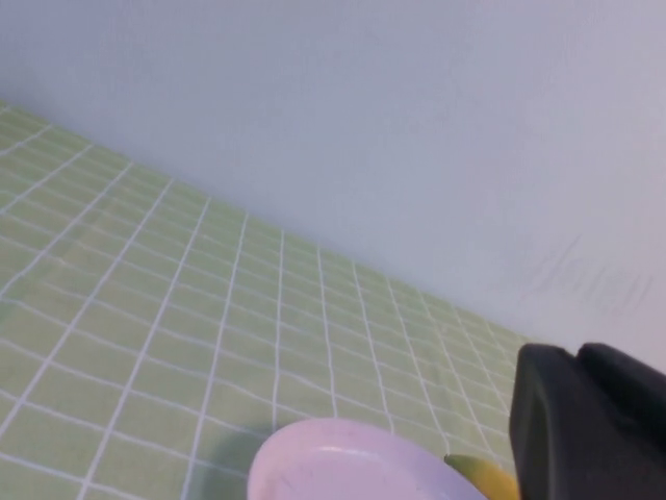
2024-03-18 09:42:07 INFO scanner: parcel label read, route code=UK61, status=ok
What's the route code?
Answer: The route code is UK61.
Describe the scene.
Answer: A green surface with a pale grid of lines stretches back to a plain, light wall. At the bottom is a rounded pink item that looks like a plate, with part of something yellow beside it. A dark gripper comes in at the lower right.
What's the z-distance of the pink plate located at (344, 465) from the camera?
Answer: I'd say 0.396 m.
Is the surface at (157, 17) out past 0.3 m from the camera?
Answer: yep
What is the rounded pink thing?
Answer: It looks like a pink plate.
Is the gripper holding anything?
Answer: A yellow object is right beside the dark gripper, but it isn't clear whether it is being held.
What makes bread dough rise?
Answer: Gas produced by yeast
